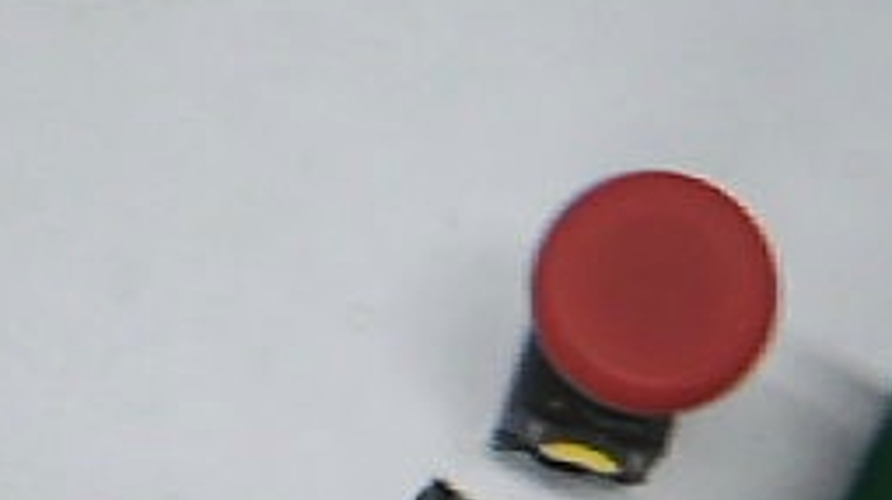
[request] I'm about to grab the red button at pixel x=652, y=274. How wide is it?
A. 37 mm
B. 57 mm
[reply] A. 37 mm
